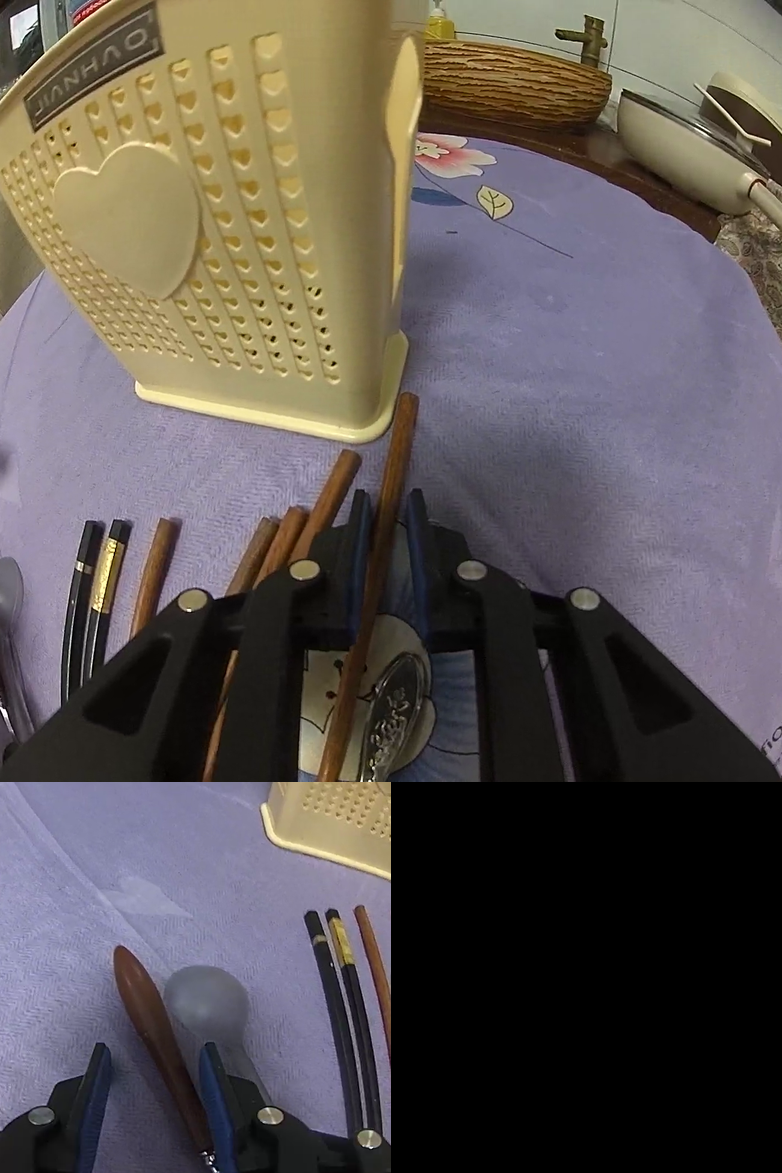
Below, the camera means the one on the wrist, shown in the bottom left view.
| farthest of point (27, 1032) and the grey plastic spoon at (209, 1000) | the grey plastic spoon at (209, 1000) |
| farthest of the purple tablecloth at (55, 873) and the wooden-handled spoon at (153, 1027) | the purple tablecloth |
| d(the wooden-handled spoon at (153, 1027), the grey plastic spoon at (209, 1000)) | 30mm |
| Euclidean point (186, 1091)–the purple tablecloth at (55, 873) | 138mm |
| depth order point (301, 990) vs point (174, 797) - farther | point (174, 797) |
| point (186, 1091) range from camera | 122mm |
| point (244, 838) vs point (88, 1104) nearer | point (88, 1104) |
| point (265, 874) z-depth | 206mm |
